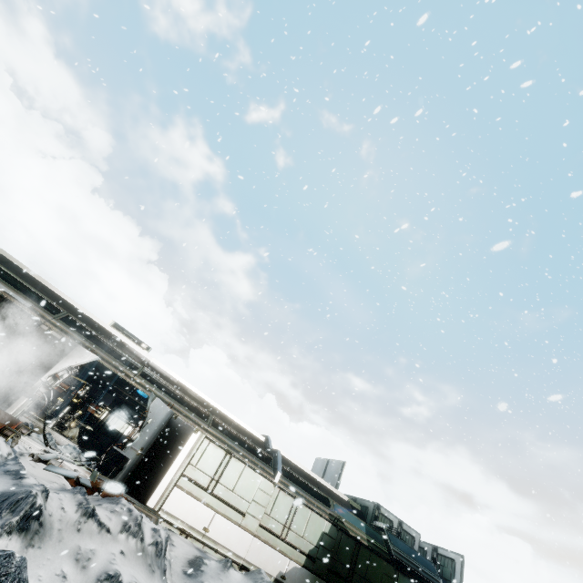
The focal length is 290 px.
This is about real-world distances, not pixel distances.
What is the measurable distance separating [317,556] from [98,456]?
1168 centimetres

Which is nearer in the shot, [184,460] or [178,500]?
[178,500]

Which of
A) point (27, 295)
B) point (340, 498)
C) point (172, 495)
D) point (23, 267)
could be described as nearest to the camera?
point (172, 495)

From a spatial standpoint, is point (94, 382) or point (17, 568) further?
point (94, 382)

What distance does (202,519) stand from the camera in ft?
33.9

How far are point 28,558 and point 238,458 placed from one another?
7463 mm

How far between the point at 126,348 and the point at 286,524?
398 inches

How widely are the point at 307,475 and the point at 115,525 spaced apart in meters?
11.2

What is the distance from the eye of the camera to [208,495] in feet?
35.1

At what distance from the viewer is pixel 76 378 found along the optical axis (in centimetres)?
1627

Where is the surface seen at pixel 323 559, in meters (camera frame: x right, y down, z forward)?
(1.32, 10.92, 11.87)

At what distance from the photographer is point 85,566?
5.41 metres

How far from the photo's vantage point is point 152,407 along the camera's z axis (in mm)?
10273

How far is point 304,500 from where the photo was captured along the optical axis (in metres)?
12.7

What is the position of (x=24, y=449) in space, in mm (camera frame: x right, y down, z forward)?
(-7452, 4405, 8125)

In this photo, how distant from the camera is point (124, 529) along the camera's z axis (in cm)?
666

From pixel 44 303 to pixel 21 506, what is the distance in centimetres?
1257

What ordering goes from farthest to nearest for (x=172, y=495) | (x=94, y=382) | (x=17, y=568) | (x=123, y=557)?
(x=94, y=382), (x=172, y=495), (x=123, y=557), (x=17, y=568)

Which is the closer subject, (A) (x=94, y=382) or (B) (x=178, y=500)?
(B) (x=178, y=500)

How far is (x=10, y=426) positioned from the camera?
8312mm

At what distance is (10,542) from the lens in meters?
4.86

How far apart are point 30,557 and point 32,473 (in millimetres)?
3116

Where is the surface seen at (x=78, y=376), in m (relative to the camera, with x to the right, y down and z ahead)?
(-11.83, 4.74, 16.22)
